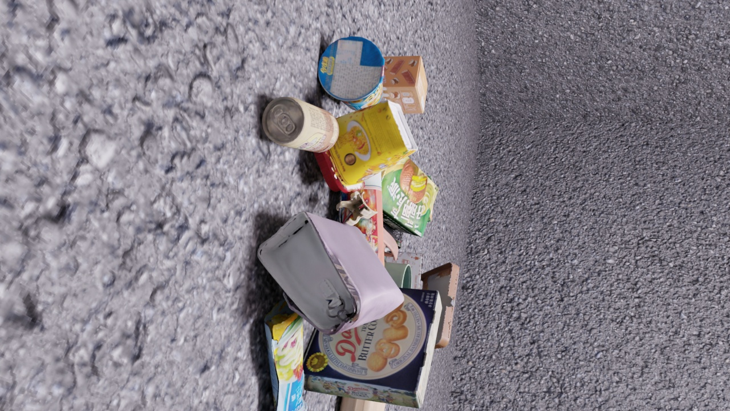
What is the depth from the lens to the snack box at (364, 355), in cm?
79.9
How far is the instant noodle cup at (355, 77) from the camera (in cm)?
81.2
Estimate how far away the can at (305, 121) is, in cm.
65.5
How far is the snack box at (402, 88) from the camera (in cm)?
105.8
